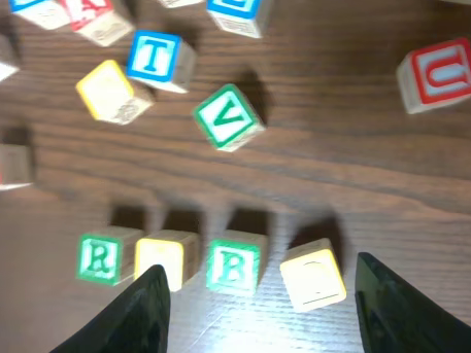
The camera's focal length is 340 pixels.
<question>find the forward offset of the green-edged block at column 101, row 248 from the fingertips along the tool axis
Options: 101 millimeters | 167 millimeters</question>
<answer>101 millimeters</answer>
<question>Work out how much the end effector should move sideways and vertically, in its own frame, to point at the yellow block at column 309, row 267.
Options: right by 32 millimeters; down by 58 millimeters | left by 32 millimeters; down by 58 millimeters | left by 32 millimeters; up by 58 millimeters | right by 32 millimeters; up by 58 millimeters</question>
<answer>right by 32 millimeters; down by 58 millimeters</answer>
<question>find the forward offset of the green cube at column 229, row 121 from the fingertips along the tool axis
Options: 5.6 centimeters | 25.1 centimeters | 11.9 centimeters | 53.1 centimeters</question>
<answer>11.9 centimeters</answer>
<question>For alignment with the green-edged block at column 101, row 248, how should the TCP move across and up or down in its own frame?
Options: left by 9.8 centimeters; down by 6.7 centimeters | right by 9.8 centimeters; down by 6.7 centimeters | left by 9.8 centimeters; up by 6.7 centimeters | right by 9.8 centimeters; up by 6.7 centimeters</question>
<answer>left by 9.8 centimeters; down by 6.7 centimeters</answer>
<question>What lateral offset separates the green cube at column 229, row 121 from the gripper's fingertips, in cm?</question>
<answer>left by 1.4 centimeters</answer>
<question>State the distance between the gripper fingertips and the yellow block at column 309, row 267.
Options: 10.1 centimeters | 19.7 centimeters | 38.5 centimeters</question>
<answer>10.1 centimeters</answer>
